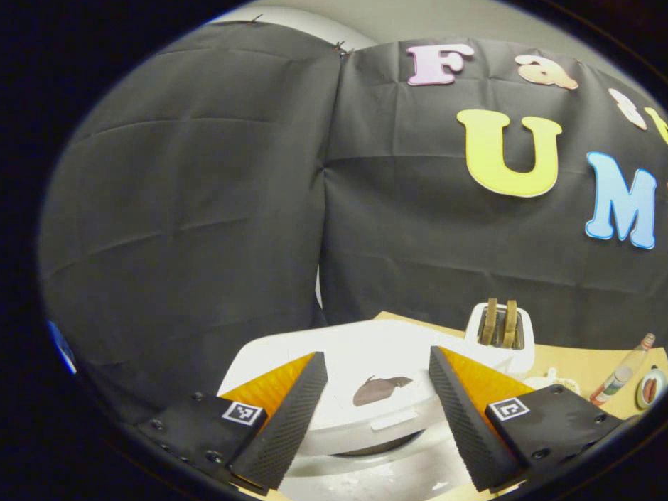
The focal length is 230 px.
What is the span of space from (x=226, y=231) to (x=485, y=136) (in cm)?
91.1

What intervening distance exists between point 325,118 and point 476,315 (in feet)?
3.38

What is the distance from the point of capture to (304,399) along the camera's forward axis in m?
0.10

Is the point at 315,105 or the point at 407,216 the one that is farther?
the point at 315,105

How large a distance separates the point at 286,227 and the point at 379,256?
379mm

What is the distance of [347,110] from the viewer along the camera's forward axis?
802mm

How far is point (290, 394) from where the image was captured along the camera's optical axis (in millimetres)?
92

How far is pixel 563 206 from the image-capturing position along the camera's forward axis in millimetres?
394

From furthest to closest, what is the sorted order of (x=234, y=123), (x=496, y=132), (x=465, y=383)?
(x=234, y=123), (x=496, y=132), (x=465, y=383)

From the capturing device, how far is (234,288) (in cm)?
76.1

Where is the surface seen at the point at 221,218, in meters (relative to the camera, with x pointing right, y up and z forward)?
(-0.382, 0.121, 0.692)

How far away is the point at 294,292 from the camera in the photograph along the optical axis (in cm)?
94.7

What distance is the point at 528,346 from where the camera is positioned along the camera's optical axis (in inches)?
8.66

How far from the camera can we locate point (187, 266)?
632 millimetres

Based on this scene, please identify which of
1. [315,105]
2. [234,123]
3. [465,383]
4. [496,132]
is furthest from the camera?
[315,105]

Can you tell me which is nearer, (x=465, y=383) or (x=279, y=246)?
(x=465, y=383)

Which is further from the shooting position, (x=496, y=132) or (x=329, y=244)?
(x=329, y=244)

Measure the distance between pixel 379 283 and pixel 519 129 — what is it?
2.610ft

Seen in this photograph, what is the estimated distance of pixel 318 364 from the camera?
13.2cm

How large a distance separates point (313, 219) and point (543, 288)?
921 mm

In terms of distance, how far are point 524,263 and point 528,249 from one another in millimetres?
51

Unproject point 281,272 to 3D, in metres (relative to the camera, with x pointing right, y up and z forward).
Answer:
(-0.212, -0.098, 0.892)

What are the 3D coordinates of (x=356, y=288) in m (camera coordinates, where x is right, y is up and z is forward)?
(0.086, -0.171, 0.877)
